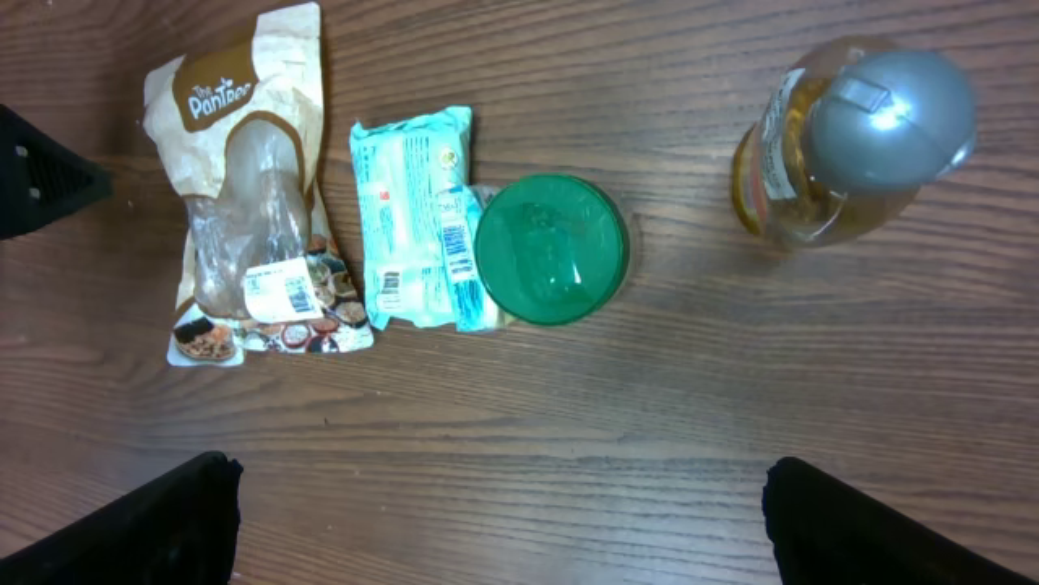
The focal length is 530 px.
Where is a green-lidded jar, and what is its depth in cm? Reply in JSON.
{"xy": [554, 241], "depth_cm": 22.4}
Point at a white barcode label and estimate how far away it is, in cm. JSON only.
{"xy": [280, 286], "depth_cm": 32.8}
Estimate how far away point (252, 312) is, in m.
0.34
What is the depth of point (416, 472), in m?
0.35
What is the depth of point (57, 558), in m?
0.06
